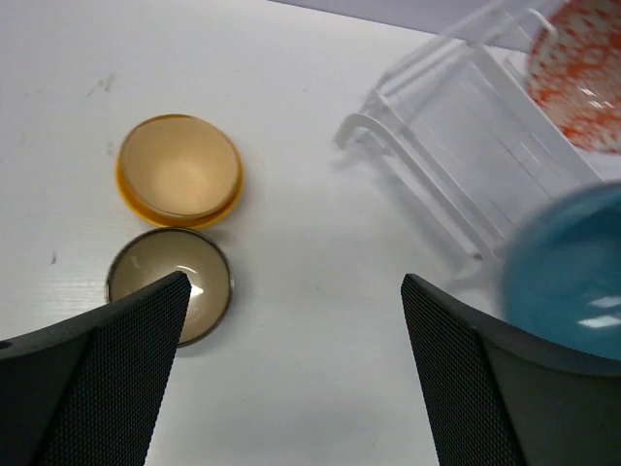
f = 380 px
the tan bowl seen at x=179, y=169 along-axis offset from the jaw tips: 24 cm
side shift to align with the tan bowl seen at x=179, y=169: 14 cm to the left
